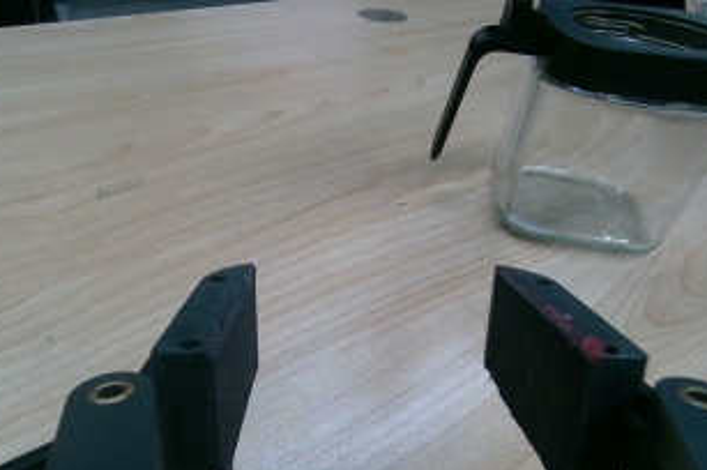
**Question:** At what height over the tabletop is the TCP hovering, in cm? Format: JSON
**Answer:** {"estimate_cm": 4.8}

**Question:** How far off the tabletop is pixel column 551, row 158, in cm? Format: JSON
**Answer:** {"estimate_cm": 3.8}

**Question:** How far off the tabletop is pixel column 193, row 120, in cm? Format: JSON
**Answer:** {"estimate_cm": 0.0}

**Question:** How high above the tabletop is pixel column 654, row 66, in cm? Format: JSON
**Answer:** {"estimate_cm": 7.8}

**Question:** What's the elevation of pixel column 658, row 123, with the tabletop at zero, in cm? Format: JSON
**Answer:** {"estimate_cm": 5.9}

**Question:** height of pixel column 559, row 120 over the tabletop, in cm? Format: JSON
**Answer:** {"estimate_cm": 5.3}

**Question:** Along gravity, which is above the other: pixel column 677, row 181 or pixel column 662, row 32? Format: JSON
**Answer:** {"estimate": "pixel column 662, row 32"}

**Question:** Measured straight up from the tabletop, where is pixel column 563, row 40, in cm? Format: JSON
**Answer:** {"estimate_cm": 8.1}

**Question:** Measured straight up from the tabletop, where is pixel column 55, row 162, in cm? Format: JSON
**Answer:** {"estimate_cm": 0.0}

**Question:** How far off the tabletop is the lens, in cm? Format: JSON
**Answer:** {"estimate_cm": 12.8}

